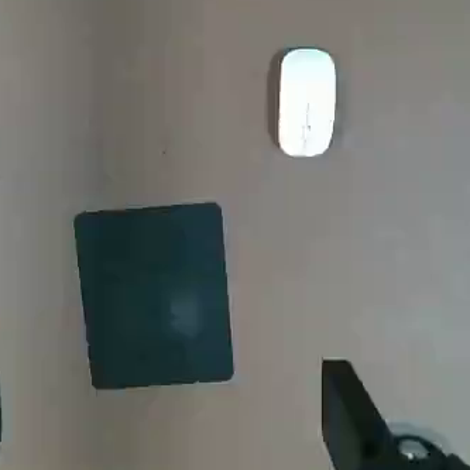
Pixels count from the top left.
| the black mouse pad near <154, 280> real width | 16.3 centimetres. |
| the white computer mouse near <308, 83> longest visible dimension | 11.3 centimetres. |
